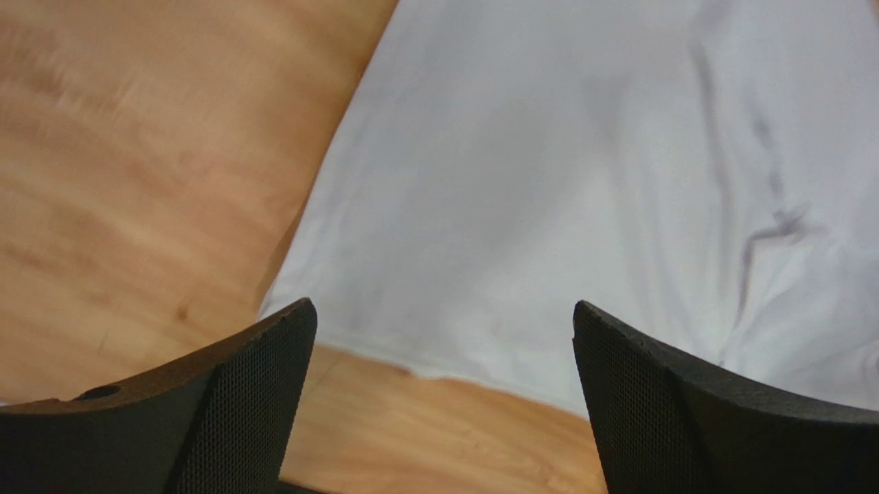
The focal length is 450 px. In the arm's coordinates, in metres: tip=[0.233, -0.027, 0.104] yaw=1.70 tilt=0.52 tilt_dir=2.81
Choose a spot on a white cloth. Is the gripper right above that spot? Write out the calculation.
White cloth: pixel (608, 153)
Where the gripper would land: (396, 208)
Offset right in the image ≈ 0.127 m
Offset up in the image ≈ 0.026 m
Image right, in the arm's axes = (cos(yaw), sin(yaw)) = (cos(1.70), sin(1.70)) = (-0.129, 0.992)
Image up, in the arm's axes = (-sin(yaw), cos(yaw)) = (-0.992, -0.129)
Move = offset right × image right + offset up × image up = 0.127 × (-0.129, 0.992) + 0.026 × (-0.992, -0.129) = (-0.042, 0.123) m
New position = tip + move = (0.233, -0.027) + (-0.042, 0.123) = (0.191, 0.096) m
Distance to move = √((-0.042)² + 0.123²) = 0.130 m
Lined up (within 0.02 m)? 0.130 ≥ 0.02, so no
